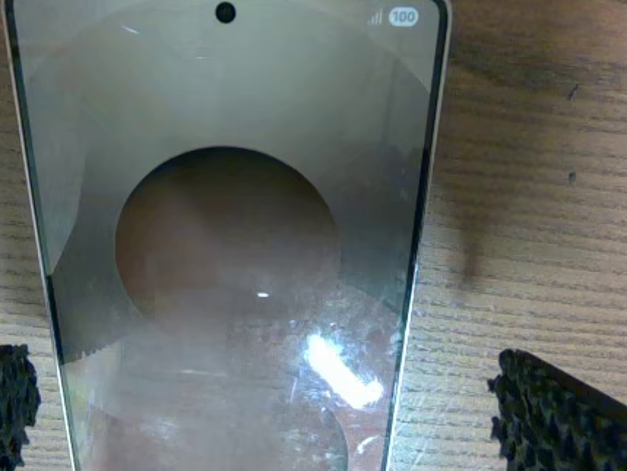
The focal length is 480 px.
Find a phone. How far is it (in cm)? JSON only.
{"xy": [228, 100], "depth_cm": 8.7}
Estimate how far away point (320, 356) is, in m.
0.11
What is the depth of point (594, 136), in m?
0.10
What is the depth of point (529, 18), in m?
0.09
